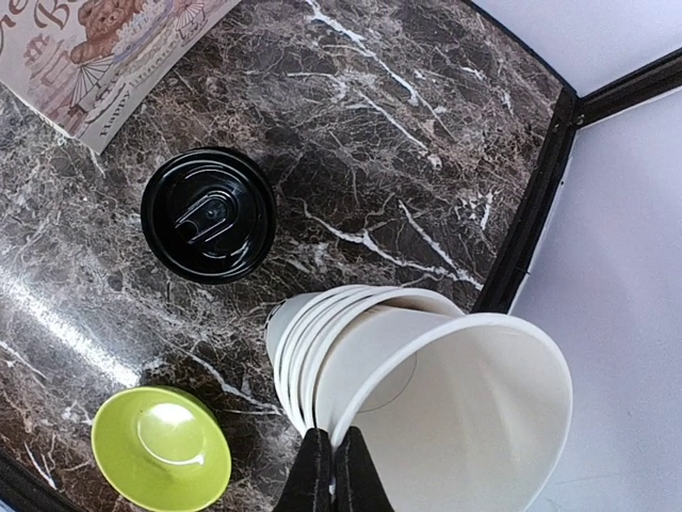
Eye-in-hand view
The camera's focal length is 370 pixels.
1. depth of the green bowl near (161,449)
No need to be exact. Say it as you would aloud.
twenty-six centimetres
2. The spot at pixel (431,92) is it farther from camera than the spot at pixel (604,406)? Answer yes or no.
yes
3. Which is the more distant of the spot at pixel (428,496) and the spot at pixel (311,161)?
the spot at pixel (311,161)
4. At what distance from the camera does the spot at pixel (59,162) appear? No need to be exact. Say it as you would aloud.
twenty-six centimetres
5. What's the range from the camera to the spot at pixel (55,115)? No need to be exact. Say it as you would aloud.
eighteen centimetres
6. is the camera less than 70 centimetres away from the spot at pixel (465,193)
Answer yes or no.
yes
